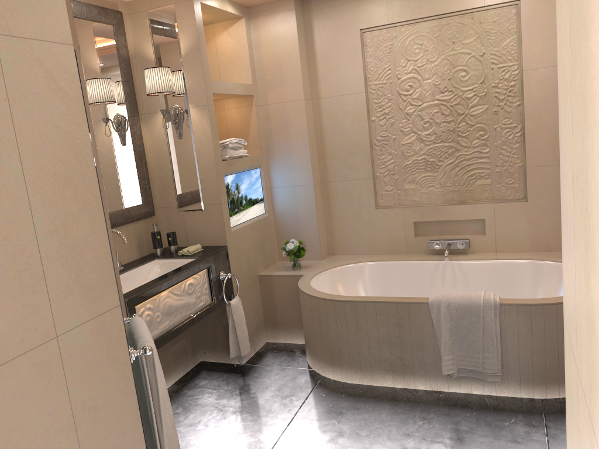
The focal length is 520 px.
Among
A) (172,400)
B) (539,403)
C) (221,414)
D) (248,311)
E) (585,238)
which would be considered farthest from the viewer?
(248,311)

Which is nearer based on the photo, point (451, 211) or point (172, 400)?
point (172, 400)

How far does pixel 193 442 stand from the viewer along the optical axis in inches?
108

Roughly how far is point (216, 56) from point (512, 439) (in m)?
3.21

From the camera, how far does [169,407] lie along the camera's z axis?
1893 millimetres

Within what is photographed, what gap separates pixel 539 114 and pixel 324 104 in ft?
4.93

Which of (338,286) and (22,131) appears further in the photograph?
(338,286)

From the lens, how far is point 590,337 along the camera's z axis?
0.60m

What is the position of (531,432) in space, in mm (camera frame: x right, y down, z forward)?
(1117, 1001, 2498)

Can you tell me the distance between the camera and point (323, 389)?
10.3 ft

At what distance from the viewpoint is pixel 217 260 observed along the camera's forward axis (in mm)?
3340

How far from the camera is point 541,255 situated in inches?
139

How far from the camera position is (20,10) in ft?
3.52

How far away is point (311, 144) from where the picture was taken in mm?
3952

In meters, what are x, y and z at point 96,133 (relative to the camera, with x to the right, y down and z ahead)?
(-1.19, -0.54, 3.05)

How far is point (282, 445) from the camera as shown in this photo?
8.61ft

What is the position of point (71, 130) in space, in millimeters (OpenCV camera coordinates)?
(-523, -216, 1187)

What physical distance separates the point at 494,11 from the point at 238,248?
234 centimetres

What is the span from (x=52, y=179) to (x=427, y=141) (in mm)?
3058

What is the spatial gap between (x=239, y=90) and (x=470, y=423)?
259 cm

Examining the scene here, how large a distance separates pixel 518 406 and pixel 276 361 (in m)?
1.58

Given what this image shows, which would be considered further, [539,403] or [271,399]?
[271,399]

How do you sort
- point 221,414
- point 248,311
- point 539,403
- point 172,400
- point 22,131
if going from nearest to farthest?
point 22,131 < point 539,403 < point 221,414 < point 172,400 < point 248,311
